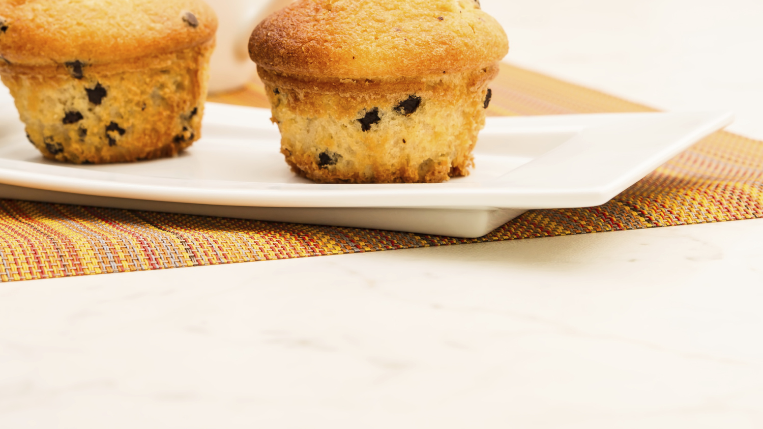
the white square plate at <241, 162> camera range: 19.4 inches.
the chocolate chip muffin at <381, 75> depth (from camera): 17.5 inches.
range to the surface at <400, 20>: 17.7 inches.
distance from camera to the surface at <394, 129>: 17.7 inches.
